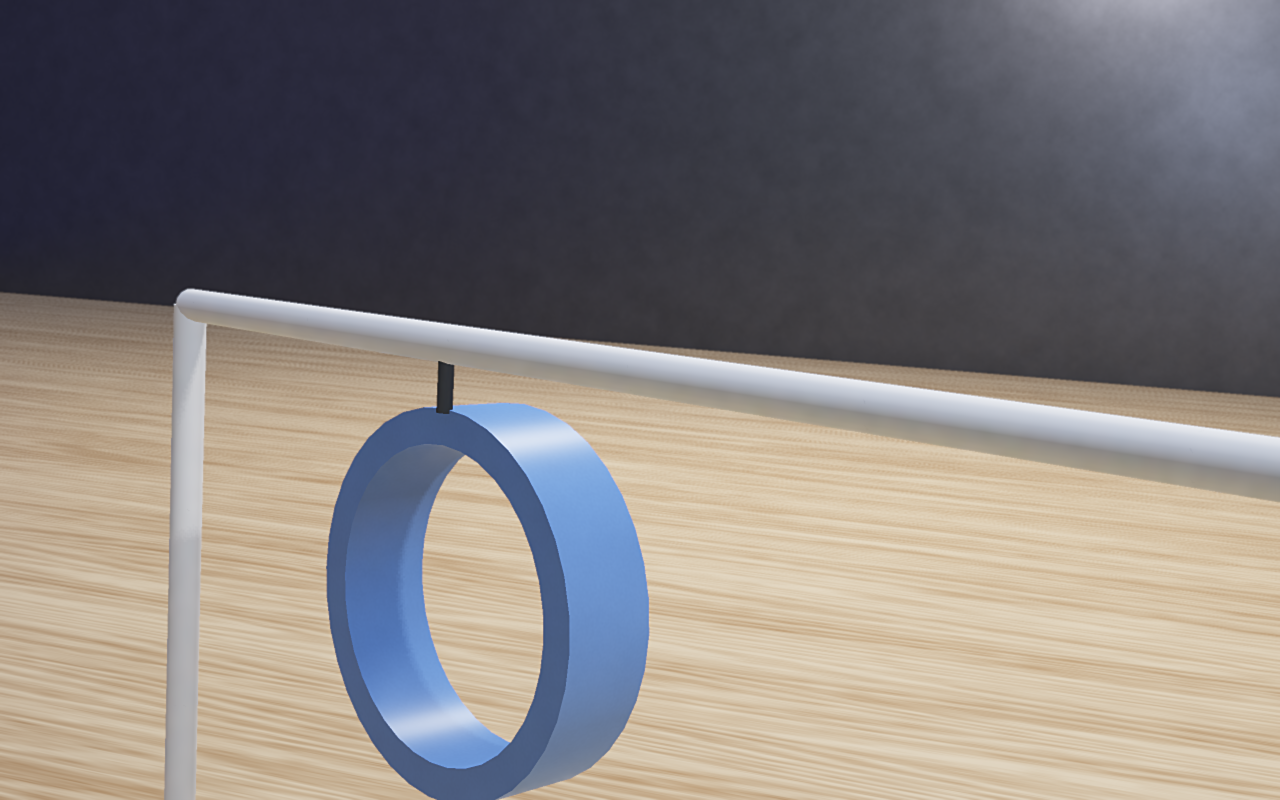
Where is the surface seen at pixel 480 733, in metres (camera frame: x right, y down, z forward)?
(-0.040, 0.083, 0.375)

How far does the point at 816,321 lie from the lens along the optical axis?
319.4cm

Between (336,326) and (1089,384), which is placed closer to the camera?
(336,326)

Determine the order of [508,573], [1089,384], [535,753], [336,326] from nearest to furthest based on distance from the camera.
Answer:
[535,753] < [336,326] < [508,573] < [1089,384]

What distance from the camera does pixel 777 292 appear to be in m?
3.217

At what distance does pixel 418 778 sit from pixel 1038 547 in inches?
40.42

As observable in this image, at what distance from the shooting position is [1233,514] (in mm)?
1531

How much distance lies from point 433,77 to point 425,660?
3.187 m

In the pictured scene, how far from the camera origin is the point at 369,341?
0.359 meters

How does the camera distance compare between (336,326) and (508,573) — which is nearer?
(336,326)

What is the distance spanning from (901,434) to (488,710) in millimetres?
573

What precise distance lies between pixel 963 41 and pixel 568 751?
2904mm

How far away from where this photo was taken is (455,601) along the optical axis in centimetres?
101.0

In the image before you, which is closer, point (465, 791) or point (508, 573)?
point (465, 791)

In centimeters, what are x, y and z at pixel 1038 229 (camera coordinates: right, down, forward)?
(80.4, -34.4, 302.5)

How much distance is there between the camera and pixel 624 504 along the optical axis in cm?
33.9

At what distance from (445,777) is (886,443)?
1.616 metres

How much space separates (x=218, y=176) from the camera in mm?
3658

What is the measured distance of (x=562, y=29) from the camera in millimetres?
3327

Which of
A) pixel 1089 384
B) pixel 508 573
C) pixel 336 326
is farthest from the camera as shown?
pixel 1089 384

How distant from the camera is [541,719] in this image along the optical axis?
326 millimetres

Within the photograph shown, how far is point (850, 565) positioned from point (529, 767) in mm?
883

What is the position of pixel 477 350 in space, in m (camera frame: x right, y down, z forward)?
(-0.036, -0.011, 0.330)
